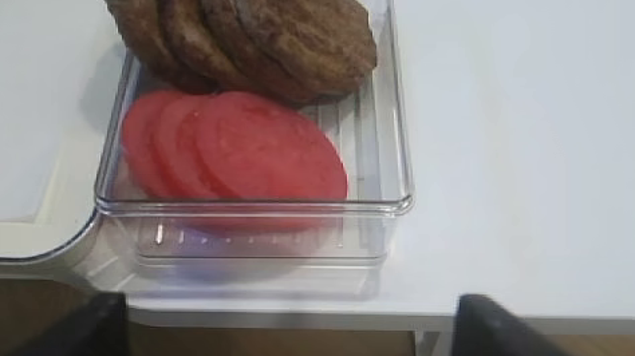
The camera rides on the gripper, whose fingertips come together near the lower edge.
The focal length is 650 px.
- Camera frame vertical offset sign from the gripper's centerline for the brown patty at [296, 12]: Up.
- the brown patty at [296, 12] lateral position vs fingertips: 0.004 meters to the right.
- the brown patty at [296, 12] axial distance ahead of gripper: 0.254 meters.
